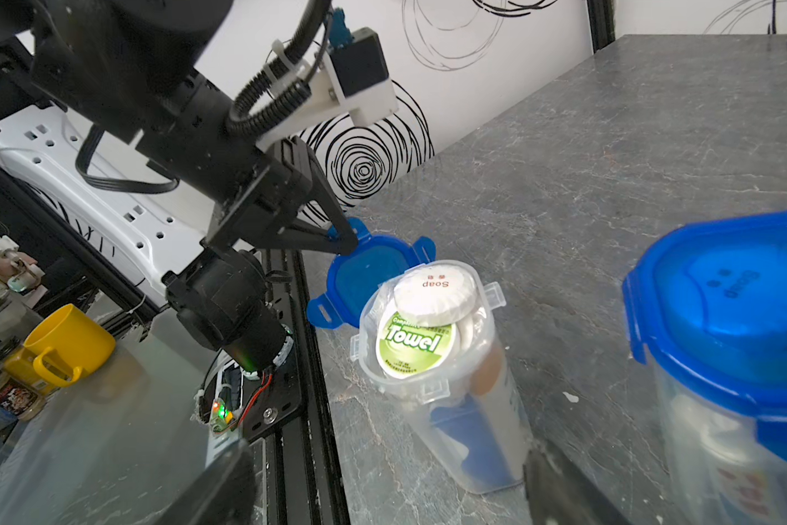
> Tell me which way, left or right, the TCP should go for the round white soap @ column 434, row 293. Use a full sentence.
Horizontally, the round white soap @ column 434, row 293 is offset from the gripper to the right.
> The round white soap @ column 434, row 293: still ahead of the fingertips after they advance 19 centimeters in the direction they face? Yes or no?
no
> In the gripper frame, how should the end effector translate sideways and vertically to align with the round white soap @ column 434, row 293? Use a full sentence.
In the gripper's own frame, pointing the fingers straight at the round white soap @ column 434, row 293 calls for a shift of 2.1 centimeters to the right and 2.2 centimeters down.
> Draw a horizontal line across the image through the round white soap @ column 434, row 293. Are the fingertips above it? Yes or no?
No.
